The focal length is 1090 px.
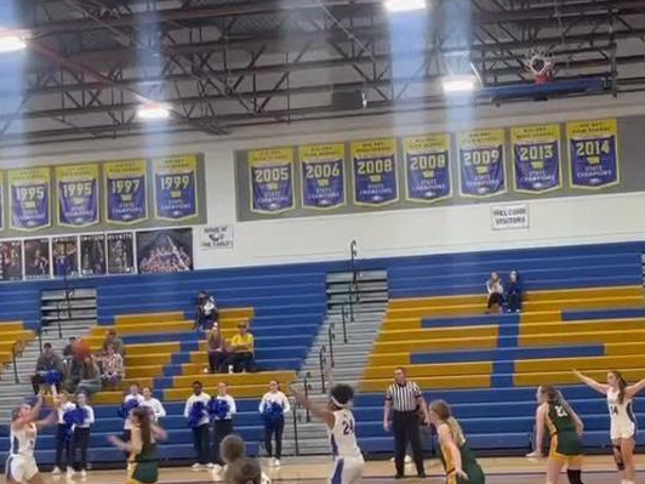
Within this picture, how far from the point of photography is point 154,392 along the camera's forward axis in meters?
22.4

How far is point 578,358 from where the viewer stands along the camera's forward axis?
2095 centimetres

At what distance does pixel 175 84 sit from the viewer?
86.2 feet

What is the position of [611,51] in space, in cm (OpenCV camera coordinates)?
(595, -391, 2242)

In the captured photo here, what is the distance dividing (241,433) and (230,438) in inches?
538

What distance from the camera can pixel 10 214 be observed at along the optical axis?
2914 cm

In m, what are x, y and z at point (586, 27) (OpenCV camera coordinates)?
(5.60, -4.54, 23.14)

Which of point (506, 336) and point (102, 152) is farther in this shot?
point (102, 152)

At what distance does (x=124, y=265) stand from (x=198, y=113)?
4.34 metres

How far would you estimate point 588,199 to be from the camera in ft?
85.1

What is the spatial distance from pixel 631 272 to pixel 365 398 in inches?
294

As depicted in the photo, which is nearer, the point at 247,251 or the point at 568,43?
the point at 568,43

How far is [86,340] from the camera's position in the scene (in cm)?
2471

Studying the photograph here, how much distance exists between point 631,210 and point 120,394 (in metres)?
12.6

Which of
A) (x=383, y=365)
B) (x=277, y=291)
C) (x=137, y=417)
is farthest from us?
(x=277, y=291)

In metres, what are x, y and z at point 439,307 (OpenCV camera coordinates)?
(2.64, 1.48, 24.36)

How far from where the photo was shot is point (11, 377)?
972 inches

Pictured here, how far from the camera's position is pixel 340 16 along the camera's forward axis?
20.8 m

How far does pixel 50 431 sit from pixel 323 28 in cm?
974

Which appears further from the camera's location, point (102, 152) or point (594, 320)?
point (102, 152)

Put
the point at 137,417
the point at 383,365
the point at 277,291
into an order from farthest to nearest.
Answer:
the point at 277,291 > the point at 383,365 > the point at 137,417

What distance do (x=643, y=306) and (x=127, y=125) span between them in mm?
13253

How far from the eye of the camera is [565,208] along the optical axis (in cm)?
2606
